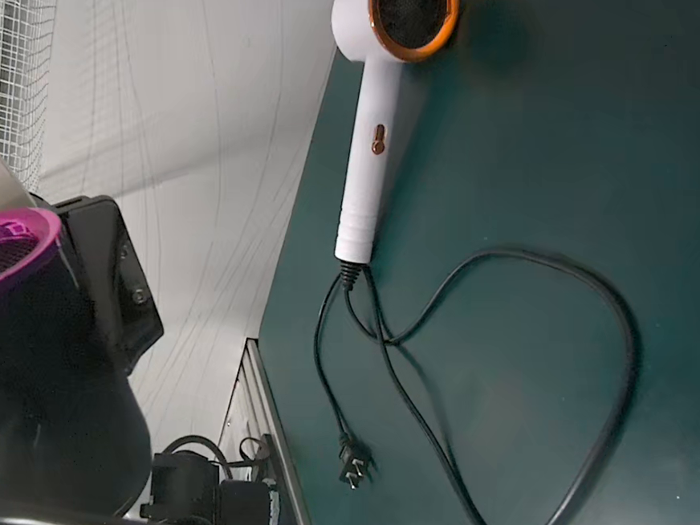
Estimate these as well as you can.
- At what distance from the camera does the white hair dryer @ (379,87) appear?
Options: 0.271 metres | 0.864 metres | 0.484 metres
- 0.484 metres
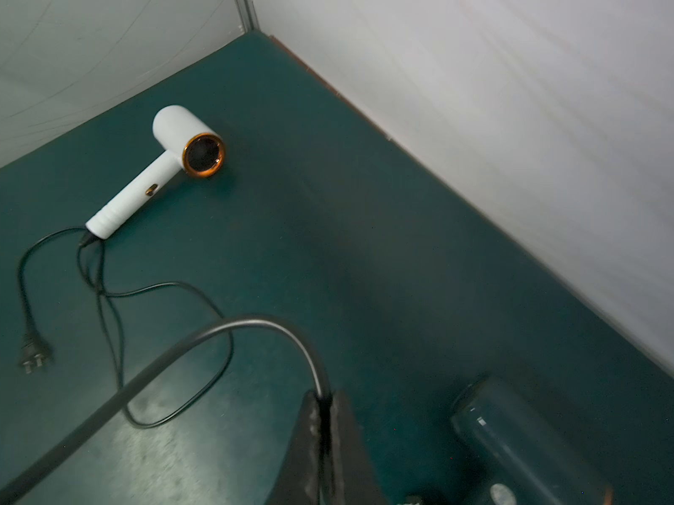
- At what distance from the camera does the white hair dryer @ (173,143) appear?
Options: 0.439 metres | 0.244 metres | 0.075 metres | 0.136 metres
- 0.439 metres
